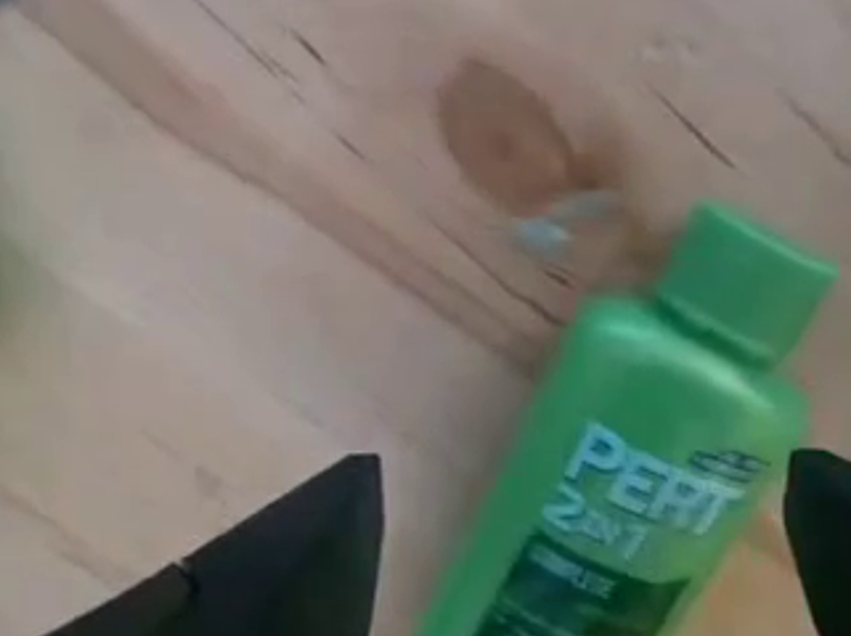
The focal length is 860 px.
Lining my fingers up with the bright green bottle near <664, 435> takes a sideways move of 1 cm right.
